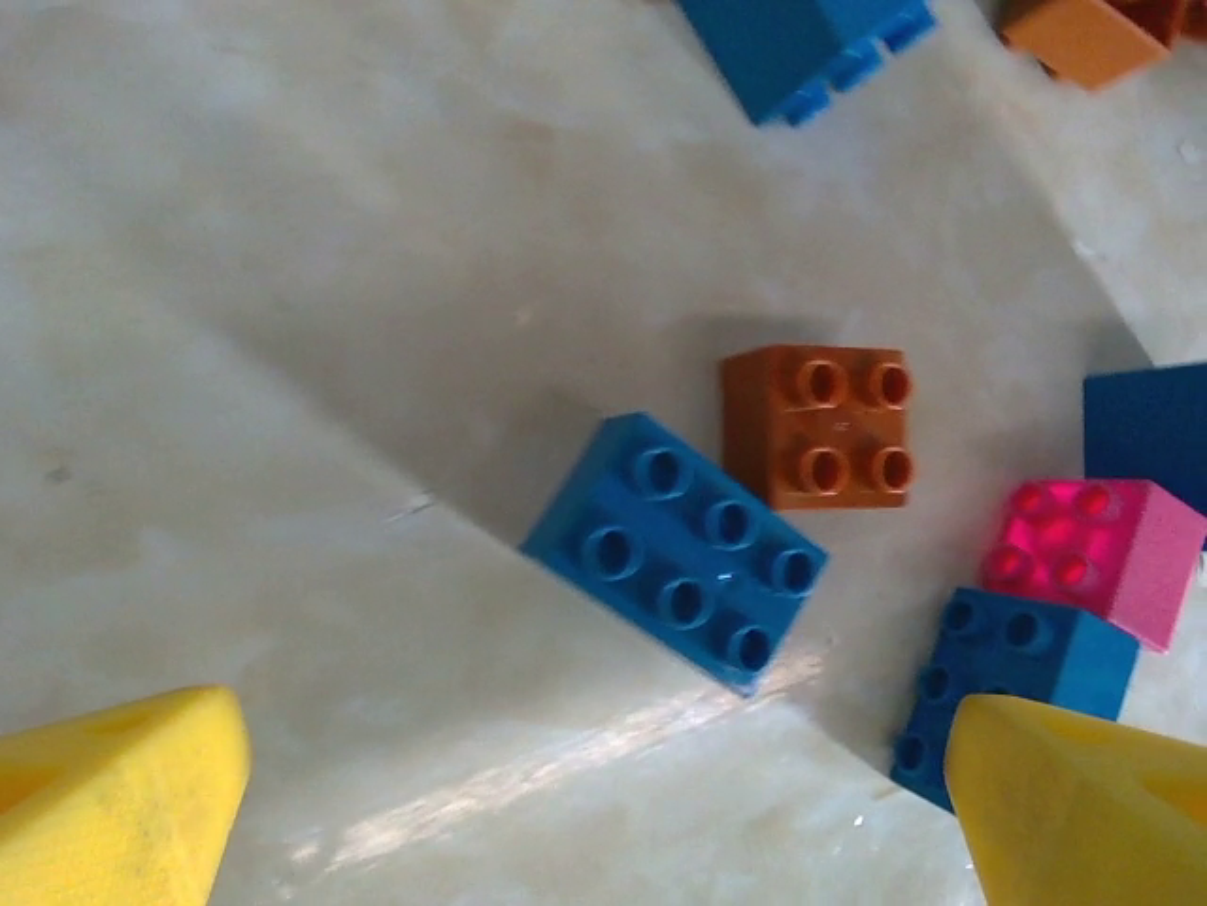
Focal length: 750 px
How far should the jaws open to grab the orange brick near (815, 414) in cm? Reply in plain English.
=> About 3.5 centimeters.
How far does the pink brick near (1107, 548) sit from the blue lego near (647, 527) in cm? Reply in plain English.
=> Around 10.2 centimeters.
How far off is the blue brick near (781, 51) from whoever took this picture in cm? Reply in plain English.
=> It's roughly 14.1 centimeters from the lens.
